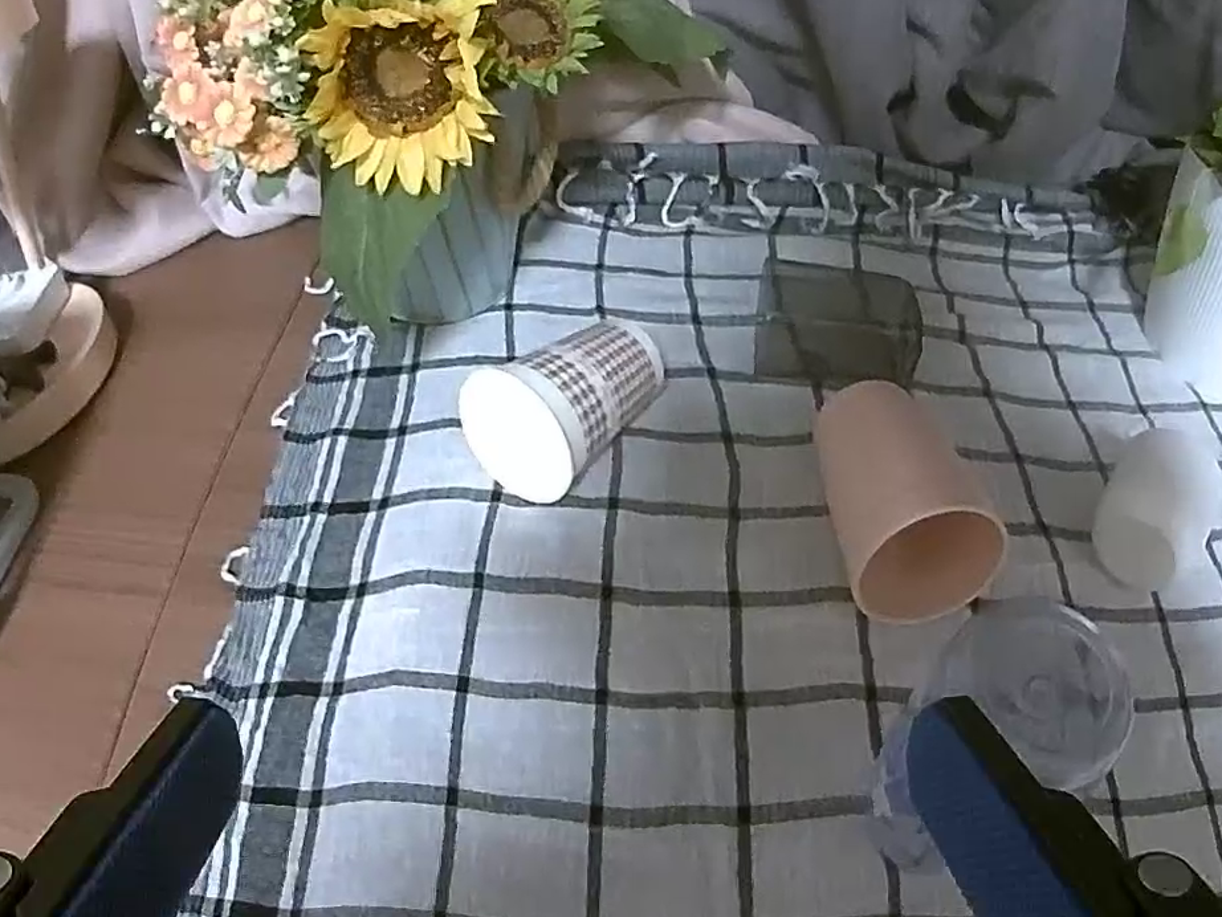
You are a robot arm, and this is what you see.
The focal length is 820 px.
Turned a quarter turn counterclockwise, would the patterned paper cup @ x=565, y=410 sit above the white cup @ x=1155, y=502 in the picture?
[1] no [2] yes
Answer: [1]
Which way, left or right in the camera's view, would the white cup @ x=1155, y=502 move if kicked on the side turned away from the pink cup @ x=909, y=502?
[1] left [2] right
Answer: [1]
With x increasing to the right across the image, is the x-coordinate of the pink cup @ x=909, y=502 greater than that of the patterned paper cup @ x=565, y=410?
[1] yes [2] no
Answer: [1]
